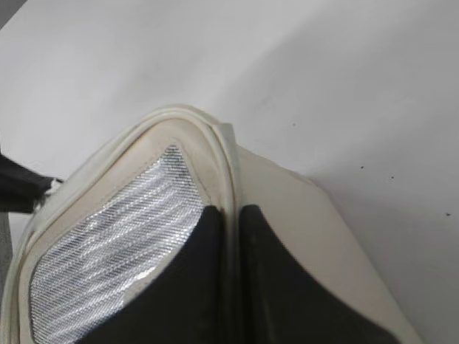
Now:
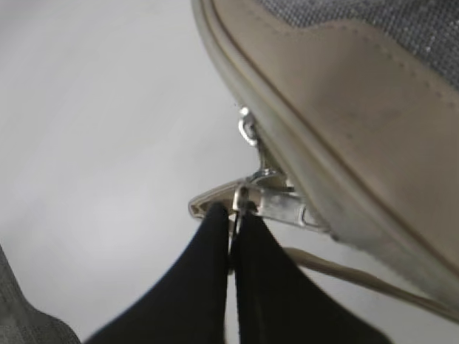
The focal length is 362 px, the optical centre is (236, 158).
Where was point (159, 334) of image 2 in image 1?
on the gripper
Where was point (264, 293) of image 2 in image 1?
on the gripper
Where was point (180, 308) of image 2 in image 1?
on the gripper
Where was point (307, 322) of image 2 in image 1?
on the gripper
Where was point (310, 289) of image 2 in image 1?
on the gripper
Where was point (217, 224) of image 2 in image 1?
on the gripper
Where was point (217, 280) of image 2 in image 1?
on the gripper
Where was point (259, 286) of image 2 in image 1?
on the gripper
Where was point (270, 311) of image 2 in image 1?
on the gripper
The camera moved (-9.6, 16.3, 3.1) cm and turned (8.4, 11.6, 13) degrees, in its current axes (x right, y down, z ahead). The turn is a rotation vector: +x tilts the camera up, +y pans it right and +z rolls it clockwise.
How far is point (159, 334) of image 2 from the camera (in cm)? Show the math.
Same point in image 1: it moves with the camera, so can't triangulate
Depth ≈ 5.8 cm
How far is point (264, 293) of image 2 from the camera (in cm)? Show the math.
Same point in image 1: it moves with the camera, so can't triangulate
Depth ≈ 7.1 cm
